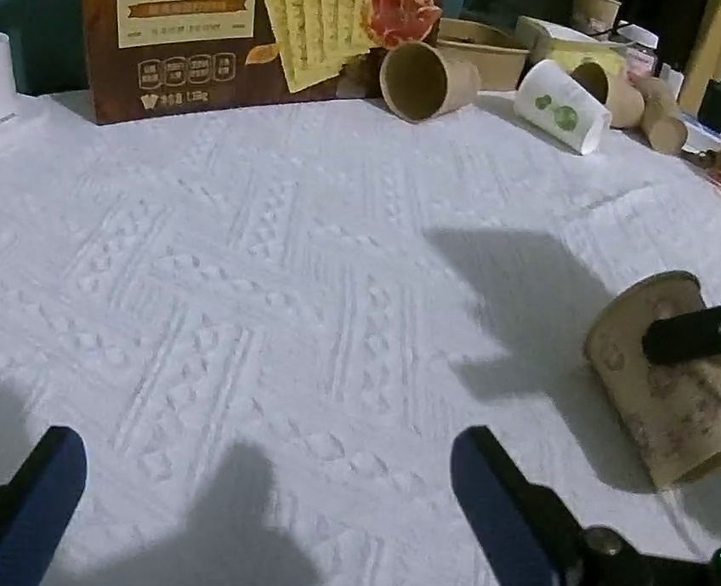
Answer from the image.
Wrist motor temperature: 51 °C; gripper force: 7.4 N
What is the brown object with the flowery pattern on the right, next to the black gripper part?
It is a paper cup.
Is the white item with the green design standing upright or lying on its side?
It is lying on its side.
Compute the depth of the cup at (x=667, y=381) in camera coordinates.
7.9 inches
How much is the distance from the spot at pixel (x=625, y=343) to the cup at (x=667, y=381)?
1.2 inches
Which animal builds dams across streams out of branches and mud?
The beaver
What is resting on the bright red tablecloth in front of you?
The tablecloth is white, not red.
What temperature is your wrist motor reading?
51 °C
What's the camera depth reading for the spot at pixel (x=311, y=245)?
11.6 inches
